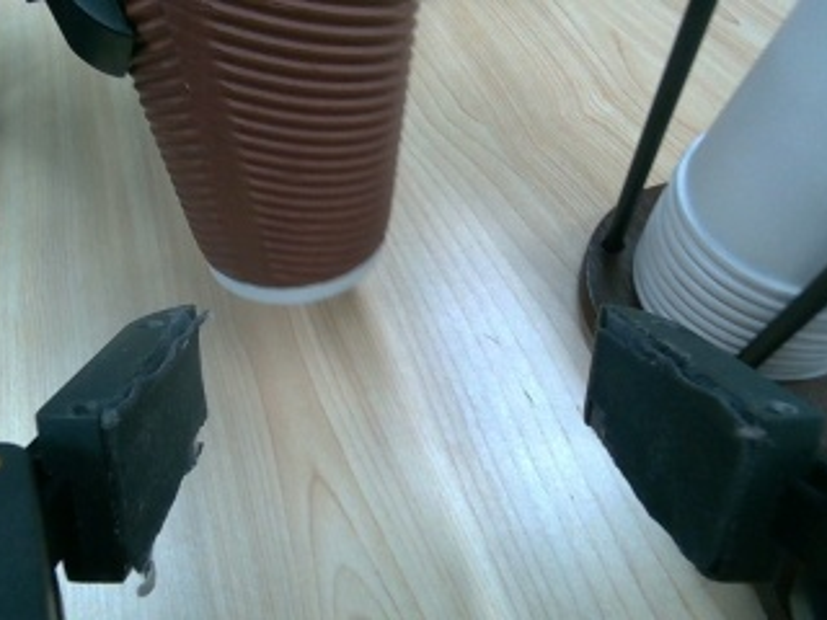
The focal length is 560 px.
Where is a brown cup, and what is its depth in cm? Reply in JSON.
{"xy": [275, 143], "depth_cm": 13.1}
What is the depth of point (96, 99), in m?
0.324
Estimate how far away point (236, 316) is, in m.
0.233
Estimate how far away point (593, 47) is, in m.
0.298
